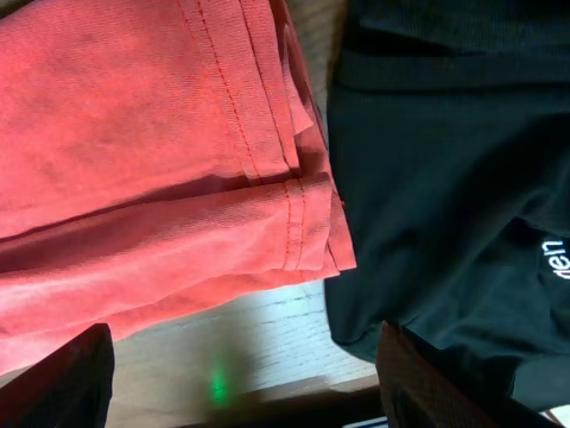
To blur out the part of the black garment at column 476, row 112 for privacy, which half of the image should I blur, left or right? Right.
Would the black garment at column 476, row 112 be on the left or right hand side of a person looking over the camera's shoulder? Right.
